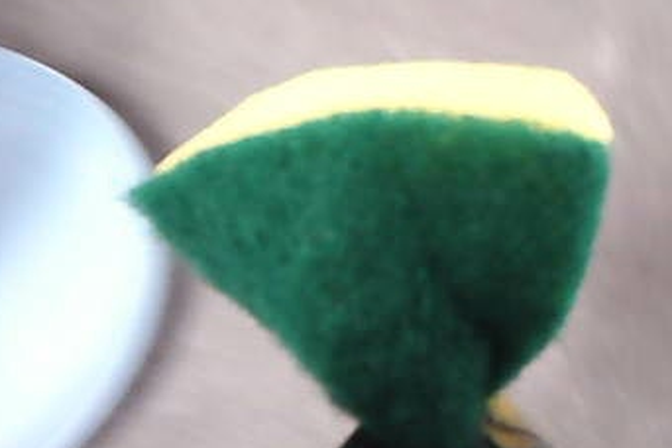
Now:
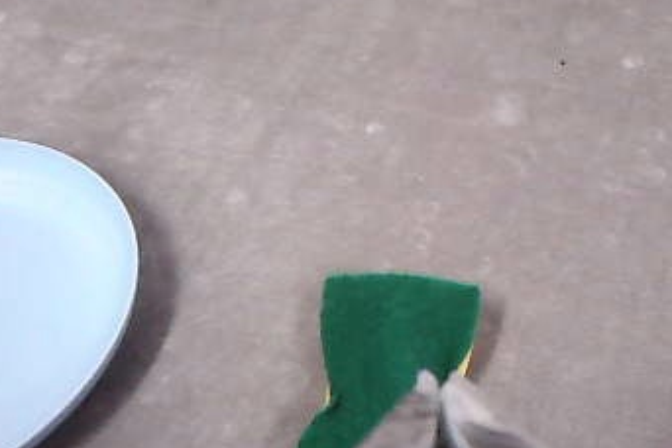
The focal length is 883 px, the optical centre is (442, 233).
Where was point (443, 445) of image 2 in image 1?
on the gripper
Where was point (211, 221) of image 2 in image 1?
hidden
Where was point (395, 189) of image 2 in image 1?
hidden
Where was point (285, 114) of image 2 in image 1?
[343, 32]
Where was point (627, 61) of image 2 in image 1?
out of view
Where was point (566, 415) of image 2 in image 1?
out of view
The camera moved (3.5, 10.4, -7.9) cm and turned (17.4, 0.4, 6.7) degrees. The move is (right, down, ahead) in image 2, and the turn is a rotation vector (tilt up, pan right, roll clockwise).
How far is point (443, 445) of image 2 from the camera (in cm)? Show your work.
In image 1: it moves with the camera, so can't triangulate
Depth ≈ 11.4 cm
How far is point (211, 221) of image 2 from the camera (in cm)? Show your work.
In image 1: hidden, so can't triangulate
Depth ≈ 44.0 cm
